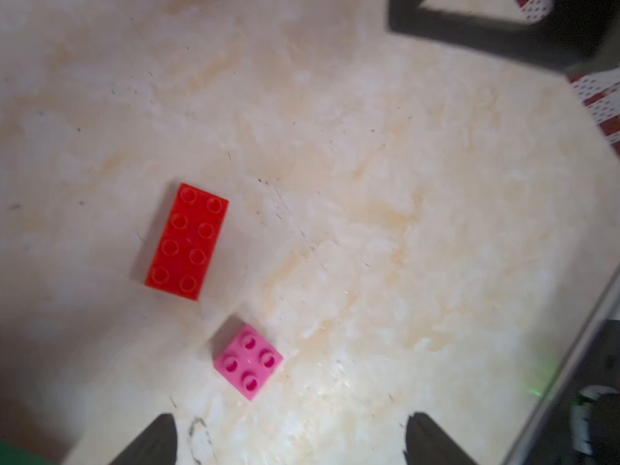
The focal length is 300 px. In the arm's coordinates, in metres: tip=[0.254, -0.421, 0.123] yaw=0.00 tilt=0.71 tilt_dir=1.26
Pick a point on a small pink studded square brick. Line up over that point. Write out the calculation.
Small pink studded square brick: pixel (249, 360)
Spot straight below the gripper: (252, 382)
Offset right in the picture ≈ -0.002 m
Offset up in the picture ≈ 0.012 m
Picture right, in the arm's axes = (cos(yaw), sin(yaw)) = (cos(0.00), sin(0.00)) = (1.000, 0.000)
Picture up, in the arm's axes = (-sin(yaw), cos(yaw)) = (0.000, 1.000)
Move = offset right × picture right + offset up × picture up = -0.002 × (1.000, 0.000) + 0.012 × (0.000, 1.000) = (-0.002, 0.012) m
New position = tip + move = (0.254, -0.421) + (-0.002, 0.012) = (0.252, -0.409) m
Distance to move = √((-0.002)² + 0.012²) = 0.012 m
Lined up already (within 0.02 m)? 0.012 < 0.02, so yes
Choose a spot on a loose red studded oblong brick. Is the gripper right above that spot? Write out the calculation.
Loose red studded oblong brick: pixel (186, 242)
Spot straight below the gripper: (252, 382)
Offset right in the picture ≈ -0.042 m
Offset up in the picture ≈ 0.079 m
Picture right, in the arm's axes = (cos(yaw), sin(yaw)) = (cos(0.00), sin(0.00)) = (1.000, 0.000)
Picture up, in the arm's axes = (-sin(yaw), cos(yaw)) = (0.000, 1.000)
Move = offset right × picture right + offset up × picture up = -0.042 × (1.000, 0.000) + 0.079 × (0.000, 1.000) = (-0.042, 0.079) m
New position = tip + move = (0.254, -0.421) + (-0.042, 0.079) = (0.212, -0.342) m
Distance to move = √((-0.042)² + 0.079²) = 0.089 m
Lined up (within 0.02 m)? 0.089 ≥ 0.02, so no
